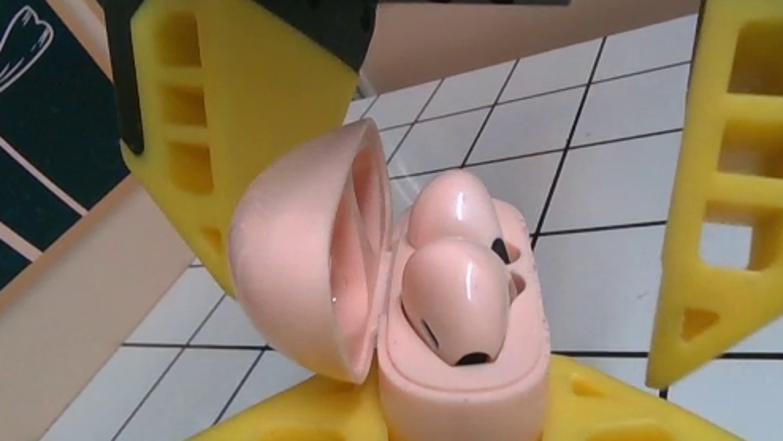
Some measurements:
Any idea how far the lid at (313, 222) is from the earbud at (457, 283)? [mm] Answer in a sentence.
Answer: The estimated distance from the earbud at (457, 283) to the lid at (313, 222) is 17 mm.
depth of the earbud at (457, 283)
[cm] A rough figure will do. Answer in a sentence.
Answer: From the viewpoint of this photo, the earbud at (457, 283) is 7 cm away.
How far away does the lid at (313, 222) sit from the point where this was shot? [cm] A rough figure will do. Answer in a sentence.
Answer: From the lens, the lid at (313, 222) is about 7 cm away.
